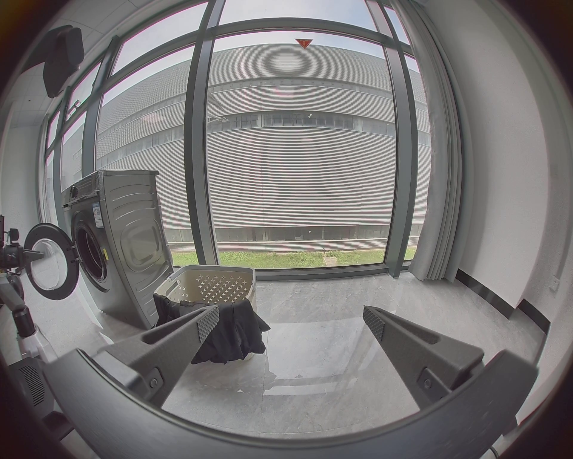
Input: which one is more distant pixel <208, 257> or pixel <284, 310>
Output: I think pixel <208, 257>.
Input: which one closer to camera, pixel <396, 233> or pixel <262, 360>?
Output: The nearer one is pixel <262, 360>.
Input: What is the true 3D distance from pixel <284, 310> to pixel <208, 257>?
Output: About 65 cm apart.
Input: Camera distance of pixel <306, 236>?
Output: Roughly 113 cm from the viewpoint.
Input: Can you tell how far pixel <306, 236> is from the camera?
Output: It's 113 cm away.
